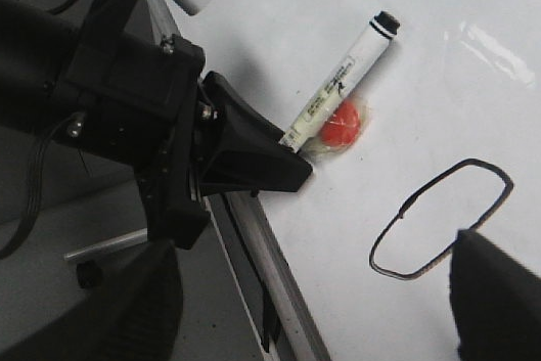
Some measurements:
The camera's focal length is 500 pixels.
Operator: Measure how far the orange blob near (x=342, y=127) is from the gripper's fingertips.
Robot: 16.9 centimeters.
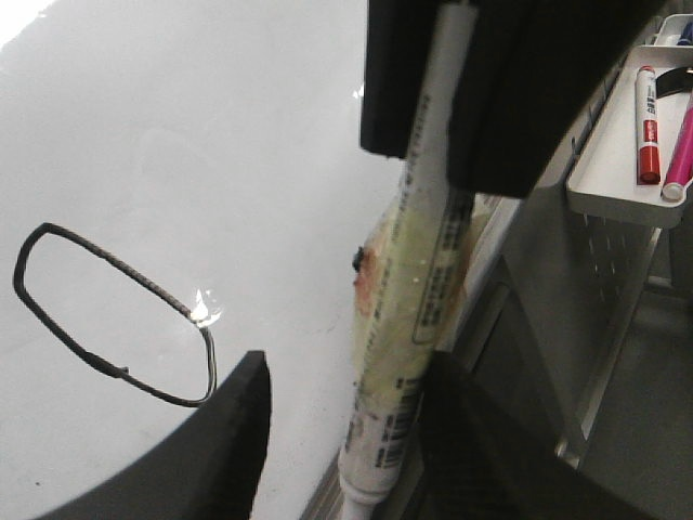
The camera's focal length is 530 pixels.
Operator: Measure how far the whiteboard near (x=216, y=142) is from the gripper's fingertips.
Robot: 14.1 centimeters.
